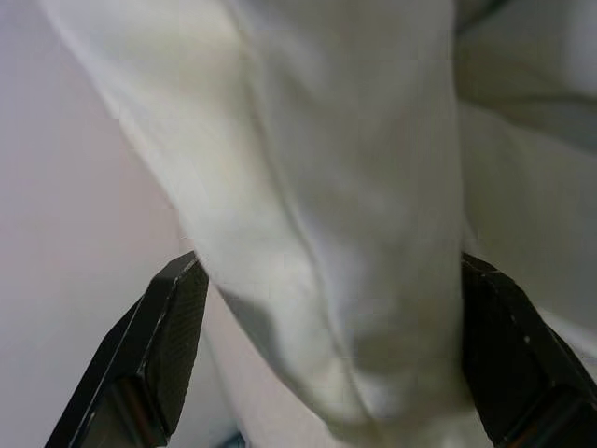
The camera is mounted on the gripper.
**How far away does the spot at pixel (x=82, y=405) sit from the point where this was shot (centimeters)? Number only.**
6.1

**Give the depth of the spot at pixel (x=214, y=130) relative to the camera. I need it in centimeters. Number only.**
6.3

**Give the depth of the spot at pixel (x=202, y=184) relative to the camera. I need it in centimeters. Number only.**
6.8

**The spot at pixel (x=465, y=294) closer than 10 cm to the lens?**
yes

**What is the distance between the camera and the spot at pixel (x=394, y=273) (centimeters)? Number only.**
7.2

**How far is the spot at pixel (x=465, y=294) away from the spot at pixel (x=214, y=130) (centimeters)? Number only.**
6.0

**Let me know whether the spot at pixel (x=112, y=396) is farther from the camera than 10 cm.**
no

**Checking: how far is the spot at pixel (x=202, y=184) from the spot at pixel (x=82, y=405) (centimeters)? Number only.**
4.1

